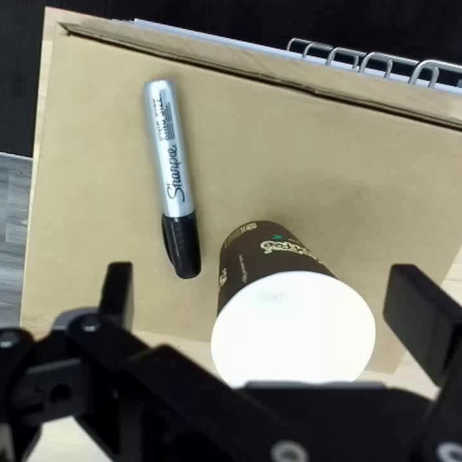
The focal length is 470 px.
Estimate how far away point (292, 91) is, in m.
0.312
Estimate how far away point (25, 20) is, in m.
1.132
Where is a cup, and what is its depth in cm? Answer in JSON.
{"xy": [294, 328], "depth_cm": 25.3}
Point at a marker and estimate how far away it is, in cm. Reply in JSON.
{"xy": [179, 233], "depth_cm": 32.5}
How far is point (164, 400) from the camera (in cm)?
8.3
